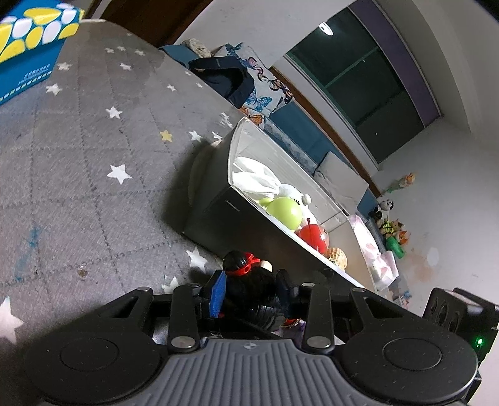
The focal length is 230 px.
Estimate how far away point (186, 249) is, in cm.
20.0
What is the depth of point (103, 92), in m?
0.22
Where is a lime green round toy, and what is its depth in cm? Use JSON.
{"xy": [284, 209], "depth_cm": 28.9}
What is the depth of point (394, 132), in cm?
258.2
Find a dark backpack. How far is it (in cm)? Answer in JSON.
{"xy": [224, 73], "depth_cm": 109.1}
